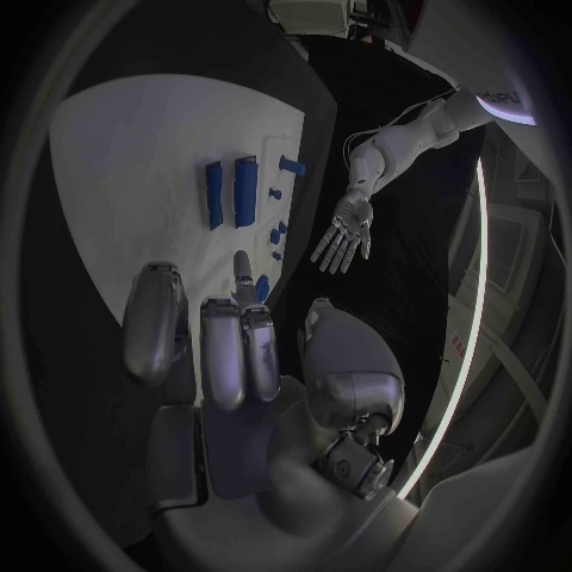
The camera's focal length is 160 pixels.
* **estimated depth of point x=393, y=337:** 90.2 centimeters
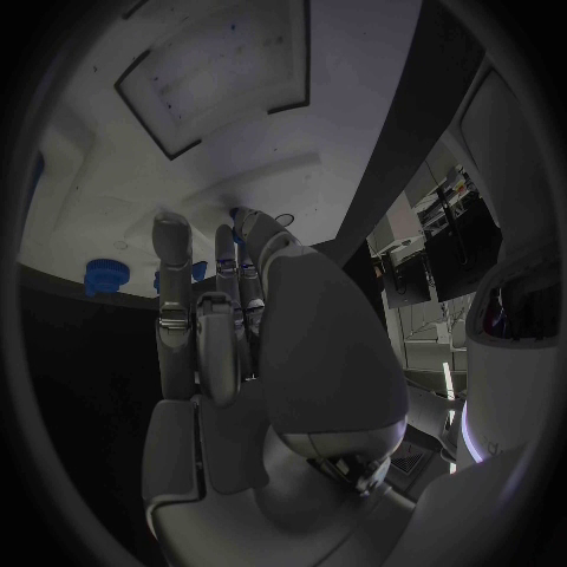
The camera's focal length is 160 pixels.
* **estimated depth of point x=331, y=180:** 12.7 centimeters
